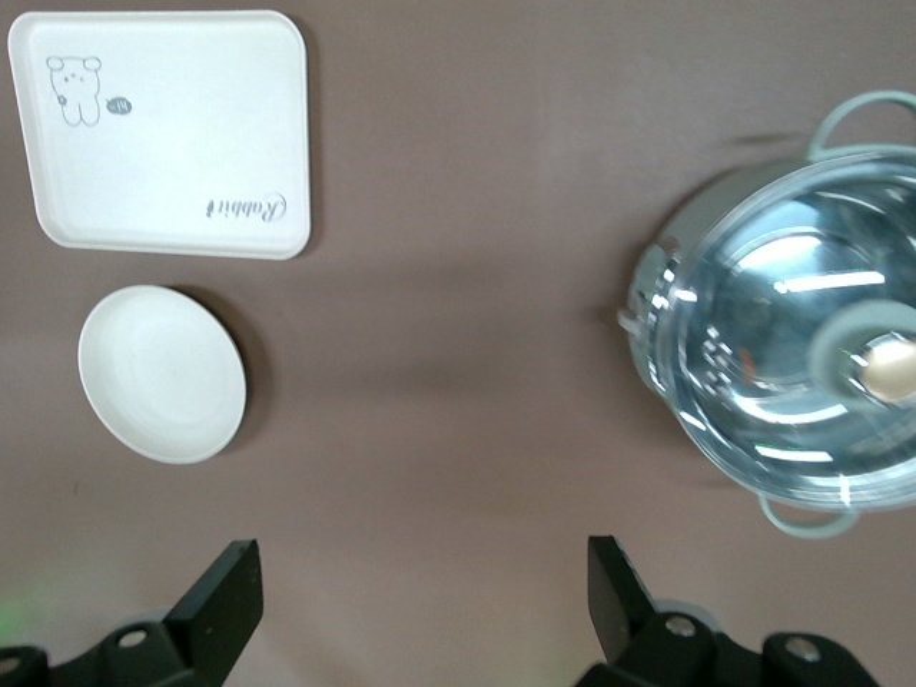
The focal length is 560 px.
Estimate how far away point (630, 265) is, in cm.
49.6
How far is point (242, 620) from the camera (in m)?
0.136
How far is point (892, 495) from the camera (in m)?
0.383
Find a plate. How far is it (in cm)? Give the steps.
Location: (161, 365)
Edge pixels: (96, 308), (228, 440)
Apparent size = sqrt((228 - 96)**2 + (440 - 308)**2) = 187 px
True size ~ 19.8 cm
Depth = focal length * true size / apparent size = 560 * 19.8 / 187 = 59.3 cm
